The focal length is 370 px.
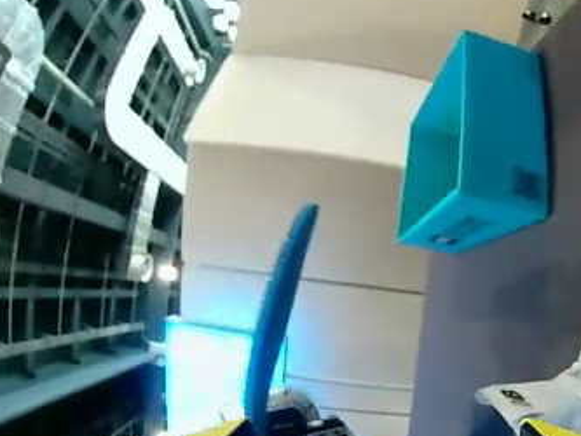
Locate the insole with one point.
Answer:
(271,335)

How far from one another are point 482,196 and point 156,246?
7.451 meters

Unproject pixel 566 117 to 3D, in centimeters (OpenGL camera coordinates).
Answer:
(36.2, 16.2, -39.3)

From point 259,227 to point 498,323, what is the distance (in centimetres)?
156.0

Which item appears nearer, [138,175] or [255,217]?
[255,217]

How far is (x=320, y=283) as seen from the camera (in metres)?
2.011

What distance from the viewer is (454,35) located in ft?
6.288

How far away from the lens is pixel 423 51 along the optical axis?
2.016 m

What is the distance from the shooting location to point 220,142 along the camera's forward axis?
1837 millimetres

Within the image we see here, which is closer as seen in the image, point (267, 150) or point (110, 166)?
point (267, 150)

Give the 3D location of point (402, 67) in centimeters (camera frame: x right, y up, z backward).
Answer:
(63.1, 97.1, -210.4)

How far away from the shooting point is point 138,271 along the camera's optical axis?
6.694m

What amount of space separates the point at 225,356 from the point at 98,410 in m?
5.717

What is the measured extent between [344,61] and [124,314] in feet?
21.762

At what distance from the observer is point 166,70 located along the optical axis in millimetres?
6362

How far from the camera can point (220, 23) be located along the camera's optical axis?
588.4cm

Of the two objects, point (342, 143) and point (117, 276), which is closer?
point (342, 143)

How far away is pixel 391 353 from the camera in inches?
76.58
